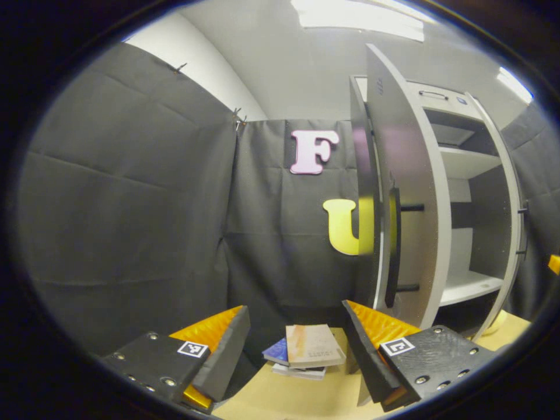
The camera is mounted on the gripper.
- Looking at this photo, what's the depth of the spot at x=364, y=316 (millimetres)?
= 103
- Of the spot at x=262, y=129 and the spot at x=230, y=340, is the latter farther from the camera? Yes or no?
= no
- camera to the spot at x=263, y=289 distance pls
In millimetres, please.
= 847
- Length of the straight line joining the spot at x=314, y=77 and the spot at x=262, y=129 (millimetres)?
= 1578
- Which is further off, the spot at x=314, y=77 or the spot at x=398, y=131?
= spot at x=314, y=77
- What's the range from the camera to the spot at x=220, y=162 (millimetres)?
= 953
